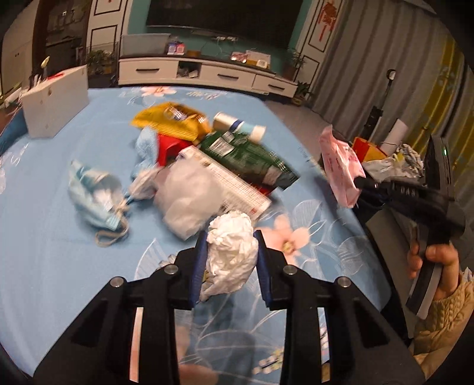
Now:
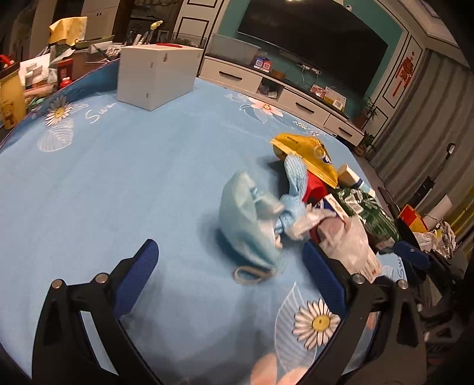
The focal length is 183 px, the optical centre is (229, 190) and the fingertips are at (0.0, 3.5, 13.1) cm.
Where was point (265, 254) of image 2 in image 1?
[97, 216]
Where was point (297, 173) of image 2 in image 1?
[145, 140]
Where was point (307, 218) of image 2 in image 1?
[140, 176]
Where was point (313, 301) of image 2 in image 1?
[177, 253]
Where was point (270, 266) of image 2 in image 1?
[105, 225]
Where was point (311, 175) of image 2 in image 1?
[167, 137]
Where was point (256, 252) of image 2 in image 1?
[93, 216]
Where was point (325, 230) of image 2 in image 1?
[158, 181]
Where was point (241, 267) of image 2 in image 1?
[98, 233]
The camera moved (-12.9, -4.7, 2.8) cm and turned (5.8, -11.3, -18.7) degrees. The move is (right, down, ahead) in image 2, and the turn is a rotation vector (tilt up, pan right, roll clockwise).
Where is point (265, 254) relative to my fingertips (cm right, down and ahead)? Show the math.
Same point in image 1: (97, 216)
Lens distortion: too large to triangulate
Depth by eye ≈ 13.3 cm
Right of the camera ≈ 2.8 cm
Down from the camera ≈ 5.0 cm
From the fingertips = (right, down, depth) - fingertips = (2.8, 5.0, 13.3) - (0.0, 3.5, 13.1) = (2.8, 1.5, 0.2) cm
Between the fingers? maybe
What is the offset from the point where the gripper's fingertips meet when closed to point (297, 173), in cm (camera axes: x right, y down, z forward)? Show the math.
Same point in image 1: (145, 140)
Lens distortion: too large to triangulate
Depth by eye ≈ 21.5 cm
Right of the camera ≈ 8.5 cm
Down from the camera ≈ -2.2 cm
From the fingertips = (right, down, depth) - fingertips = (8.5, -2.2, 21.5) - (0.0, 3.5, 13.1) = (8.5, -5.7, 8.4) cm
Between the fingers? no
